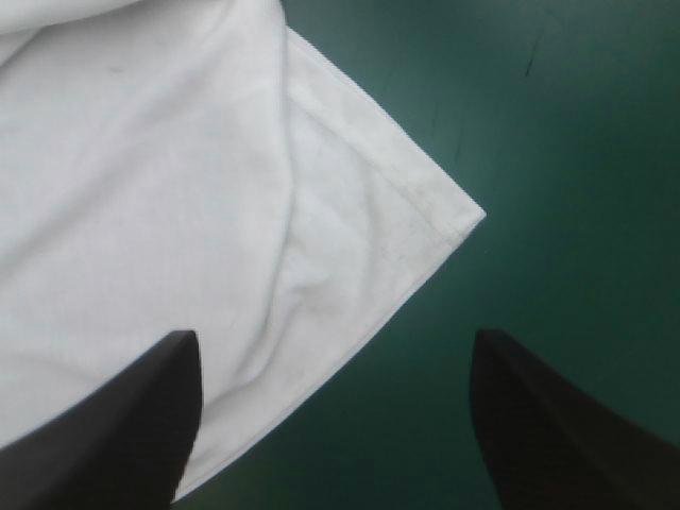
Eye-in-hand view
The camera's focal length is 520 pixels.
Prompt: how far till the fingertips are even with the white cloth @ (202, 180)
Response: 13.8 cm

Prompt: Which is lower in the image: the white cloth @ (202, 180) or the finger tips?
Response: The finger tips

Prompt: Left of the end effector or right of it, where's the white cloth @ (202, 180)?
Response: Left

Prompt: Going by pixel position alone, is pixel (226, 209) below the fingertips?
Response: No

